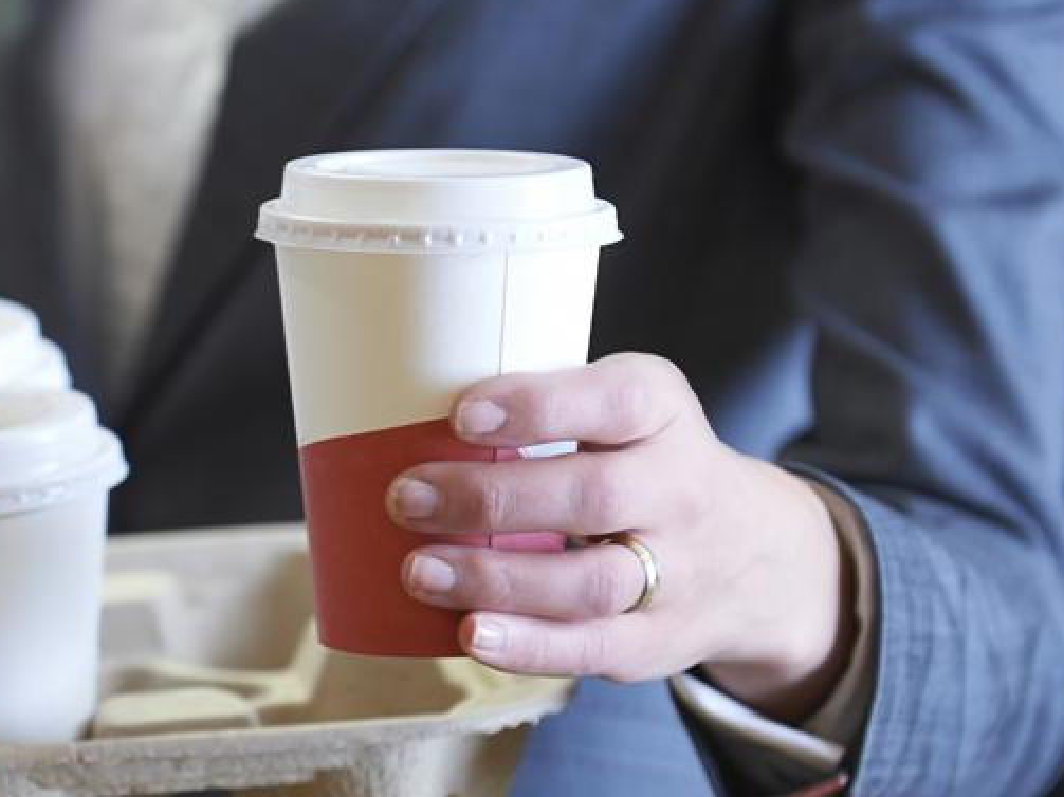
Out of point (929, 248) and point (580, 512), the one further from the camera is point (929, 248).
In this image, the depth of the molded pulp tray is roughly 946mm.
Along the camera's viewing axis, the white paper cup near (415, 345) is 888mm out.
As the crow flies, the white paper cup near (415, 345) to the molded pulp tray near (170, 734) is 127mm.
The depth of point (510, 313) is 883mm.
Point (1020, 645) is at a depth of 985mm.
